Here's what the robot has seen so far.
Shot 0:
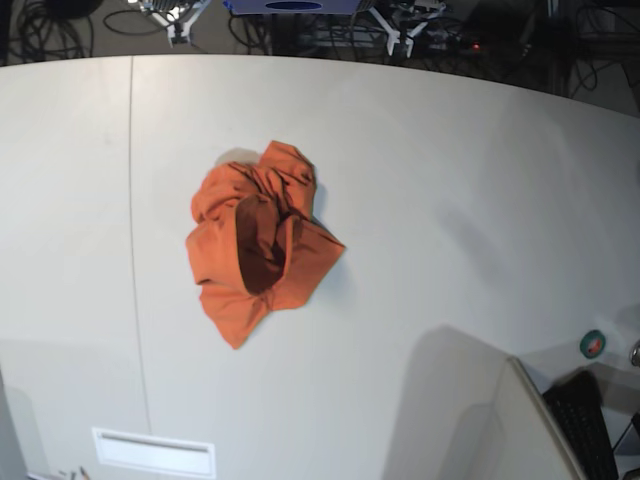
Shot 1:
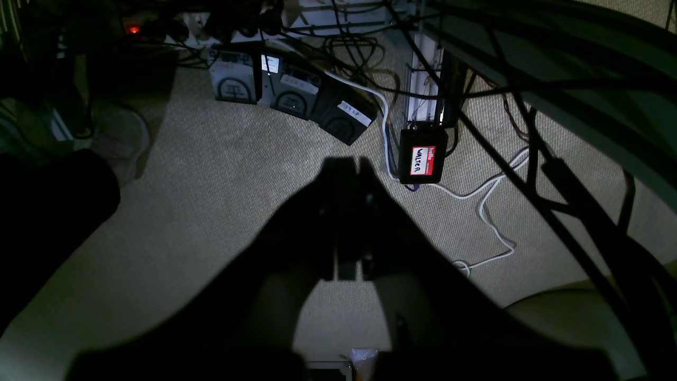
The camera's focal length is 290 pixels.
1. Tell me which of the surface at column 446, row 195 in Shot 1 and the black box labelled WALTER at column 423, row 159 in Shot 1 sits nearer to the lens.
the black box labelled WALTER at column 423, row 159 in Shot 1
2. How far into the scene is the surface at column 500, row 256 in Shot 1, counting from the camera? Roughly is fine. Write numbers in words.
thirty-eight inches
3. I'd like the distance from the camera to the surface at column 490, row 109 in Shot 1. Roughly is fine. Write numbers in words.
twenty-eight inches
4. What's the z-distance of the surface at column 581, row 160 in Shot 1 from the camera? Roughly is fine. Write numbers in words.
thirty-one inches
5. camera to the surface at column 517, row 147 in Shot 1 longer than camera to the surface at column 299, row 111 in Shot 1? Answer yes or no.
yes
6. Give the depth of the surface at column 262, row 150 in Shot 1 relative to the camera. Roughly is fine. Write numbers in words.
twenty-nine inches
